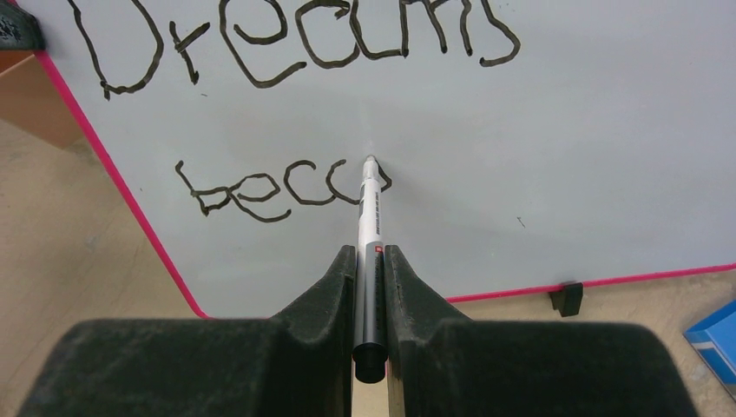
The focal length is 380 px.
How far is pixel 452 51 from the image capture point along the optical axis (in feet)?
0.592

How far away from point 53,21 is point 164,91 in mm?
51

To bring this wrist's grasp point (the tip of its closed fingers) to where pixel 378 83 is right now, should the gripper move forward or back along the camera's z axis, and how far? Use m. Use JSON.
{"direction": "forward", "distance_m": 0.039}

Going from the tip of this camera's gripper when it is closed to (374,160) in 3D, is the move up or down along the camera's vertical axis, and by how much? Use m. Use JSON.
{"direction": "up", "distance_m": 0.046}

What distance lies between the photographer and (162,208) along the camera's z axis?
8.96 inches

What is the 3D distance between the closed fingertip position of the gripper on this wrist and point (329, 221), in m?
0.093

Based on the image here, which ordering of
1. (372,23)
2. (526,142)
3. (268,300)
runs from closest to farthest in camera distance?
1. (372,23)
2. (526,142)
3. (268,300)

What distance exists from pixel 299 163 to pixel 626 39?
0.581ft

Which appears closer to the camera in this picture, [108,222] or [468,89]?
[468,89]

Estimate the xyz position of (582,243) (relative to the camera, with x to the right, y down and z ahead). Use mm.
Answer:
(142, 19, 256)

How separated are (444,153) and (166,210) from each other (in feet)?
0.560

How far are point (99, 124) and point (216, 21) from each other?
88mm

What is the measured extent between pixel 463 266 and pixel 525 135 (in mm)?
100

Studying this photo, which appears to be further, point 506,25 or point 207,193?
point 207,193

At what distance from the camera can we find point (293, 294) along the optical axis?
273 millimetres

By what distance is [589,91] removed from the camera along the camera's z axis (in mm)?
194

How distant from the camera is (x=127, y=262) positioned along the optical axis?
13.23 inches

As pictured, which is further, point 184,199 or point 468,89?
point 184,199

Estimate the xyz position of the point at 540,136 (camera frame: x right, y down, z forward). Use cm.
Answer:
(9.2, -4.4, 20.8)

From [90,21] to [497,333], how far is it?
217 millimetres

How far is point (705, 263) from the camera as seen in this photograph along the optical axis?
0.899 feet

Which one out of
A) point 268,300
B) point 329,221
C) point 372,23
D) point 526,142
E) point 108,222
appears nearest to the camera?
point 372,23

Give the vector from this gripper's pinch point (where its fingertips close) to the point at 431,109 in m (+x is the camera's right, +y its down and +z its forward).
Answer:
(0.031, -0.070, 0.048)

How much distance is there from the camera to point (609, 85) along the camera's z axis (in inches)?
7.58

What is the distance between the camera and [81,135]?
374 millimetres

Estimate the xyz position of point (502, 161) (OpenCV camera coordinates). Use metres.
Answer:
(0.074, -0.031, 0.216)

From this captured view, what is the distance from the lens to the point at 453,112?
0.198 meters
